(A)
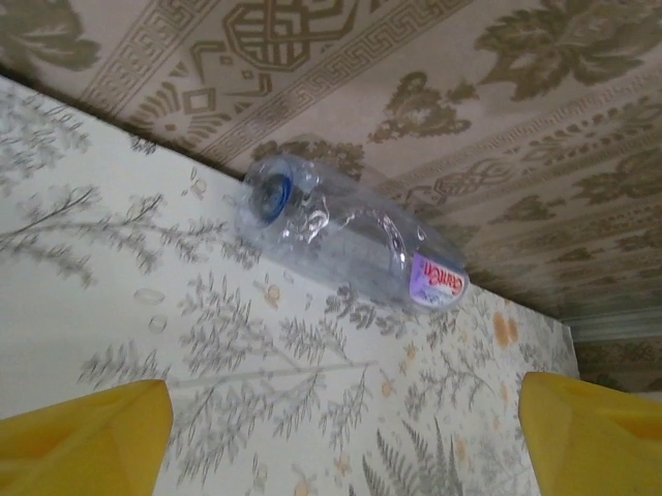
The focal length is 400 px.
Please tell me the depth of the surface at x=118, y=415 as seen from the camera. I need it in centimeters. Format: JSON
{"estimate_cm": 7.5}

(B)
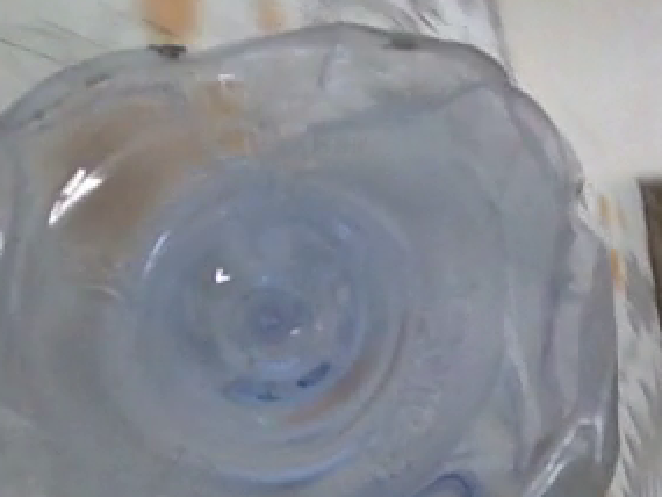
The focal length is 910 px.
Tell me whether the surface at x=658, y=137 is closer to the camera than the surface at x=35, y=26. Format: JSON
{"estimate": false}

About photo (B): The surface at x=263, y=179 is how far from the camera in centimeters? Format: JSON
{"estimate_cm": 11.0}

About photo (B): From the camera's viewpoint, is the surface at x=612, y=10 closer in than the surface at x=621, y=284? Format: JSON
{"estimate": true}

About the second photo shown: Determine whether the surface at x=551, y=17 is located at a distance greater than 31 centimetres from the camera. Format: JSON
{"estimate": true}

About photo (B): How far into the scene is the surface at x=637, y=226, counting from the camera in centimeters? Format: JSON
{"estimate_cm": 62.2}

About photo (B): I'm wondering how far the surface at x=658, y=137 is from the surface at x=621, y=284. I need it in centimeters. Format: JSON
{"estimate_cm": 16.1}

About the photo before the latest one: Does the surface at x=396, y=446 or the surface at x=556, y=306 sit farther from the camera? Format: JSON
{"estimate": "surface at x=556, y=306"}

